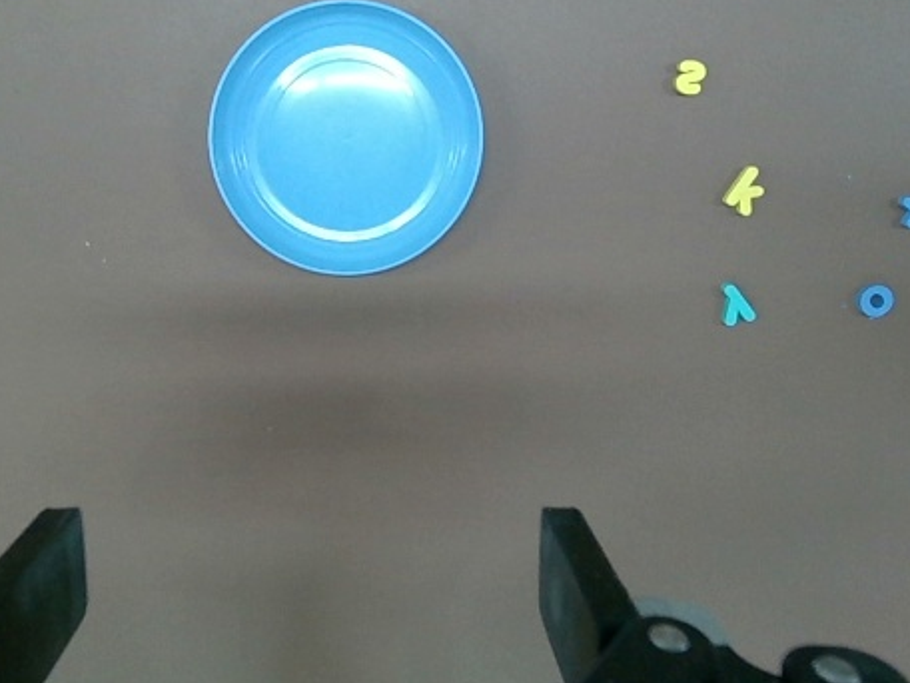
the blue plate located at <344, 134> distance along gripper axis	0.417 m
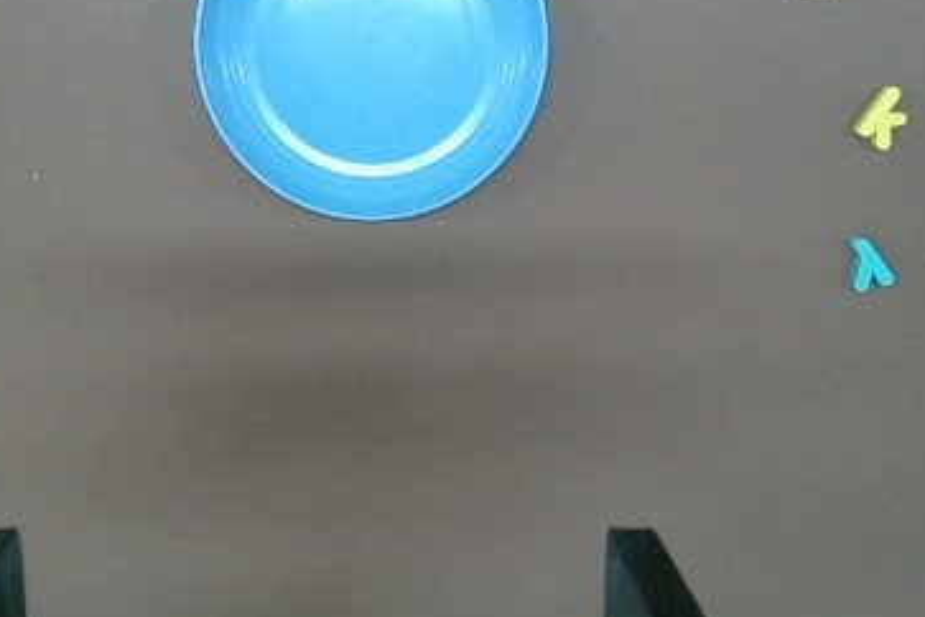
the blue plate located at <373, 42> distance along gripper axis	0.413 m
